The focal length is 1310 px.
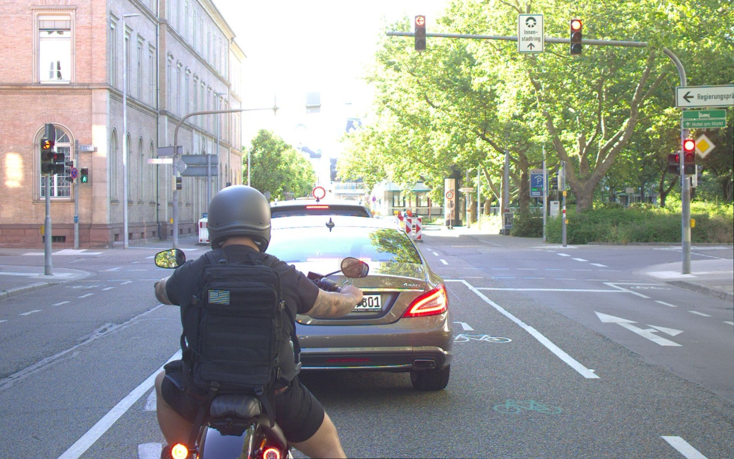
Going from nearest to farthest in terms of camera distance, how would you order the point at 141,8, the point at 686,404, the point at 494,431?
the point at 494,431
the point at 686,404
the point at 141,8

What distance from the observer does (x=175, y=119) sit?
6068 cm

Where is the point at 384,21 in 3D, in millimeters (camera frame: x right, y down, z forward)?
(1157, -11605, 75170)

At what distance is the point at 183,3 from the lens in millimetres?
63345

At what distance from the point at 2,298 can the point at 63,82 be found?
88.4 feet

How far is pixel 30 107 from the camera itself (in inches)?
1904

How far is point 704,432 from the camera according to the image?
29.7ft

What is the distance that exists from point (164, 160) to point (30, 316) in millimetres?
33451

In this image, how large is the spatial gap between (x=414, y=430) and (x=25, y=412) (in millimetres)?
3103

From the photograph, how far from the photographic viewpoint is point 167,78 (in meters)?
60.3

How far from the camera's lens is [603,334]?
1608cm

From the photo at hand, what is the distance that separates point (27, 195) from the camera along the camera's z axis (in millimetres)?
48359

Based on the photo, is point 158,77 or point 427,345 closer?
point 427,345

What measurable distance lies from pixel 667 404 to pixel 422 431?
243 centimetres

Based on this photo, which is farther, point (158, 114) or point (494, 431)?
point (158, 114)

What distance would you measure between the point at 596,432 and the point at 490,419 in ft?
2.97

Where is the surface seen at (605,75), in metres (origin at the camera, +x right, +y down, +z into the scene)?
(9.21, -5.68, 50.14)

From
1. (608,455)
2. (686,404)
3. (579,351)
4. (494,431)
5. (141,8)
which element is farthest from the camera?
(141,8)

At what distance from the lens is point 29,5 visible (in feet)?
158

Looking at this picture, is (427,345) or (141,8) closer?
(427,345)

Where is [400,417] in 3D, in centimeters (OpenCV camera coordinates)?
(27, 140, 963)

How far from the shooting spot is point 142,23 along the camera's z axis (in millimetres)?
53577

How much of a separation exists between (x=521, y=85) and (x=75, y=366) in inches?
1837
